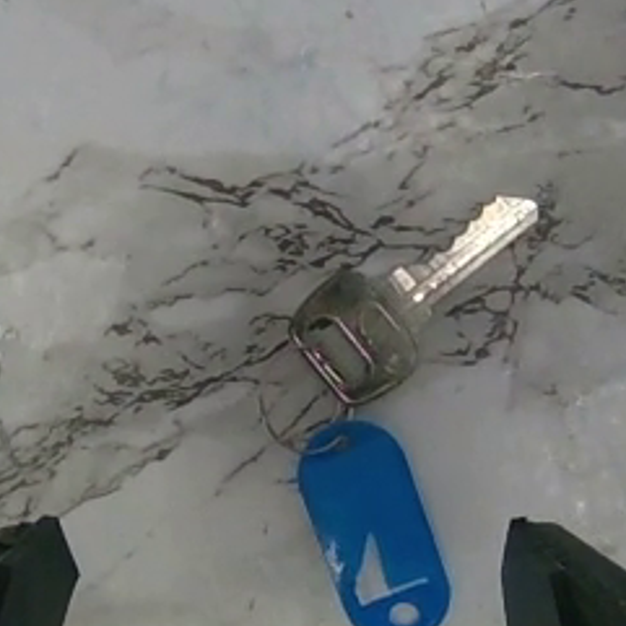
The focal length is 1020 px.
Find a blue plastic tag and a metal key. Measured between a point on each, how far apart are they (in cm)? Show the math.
Blue plastic tag: at (357, 487), depth ≈ 20.3 cm
Metal key: at (357, 325), depth ≈ 19.9 cm
Difference across the image ≈ 3.2 cm
Depth difference = 20.3 - 19.9 = 0.4 cm
Distance = sqrt(difference across the image^2 + depth difference^2) = sqrt(3.2^2 + 0.4^2) = 3.2 cm
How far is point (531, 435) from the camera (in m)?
0.204
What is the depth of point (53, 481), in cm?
20.6
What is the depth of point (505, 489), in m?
0.206
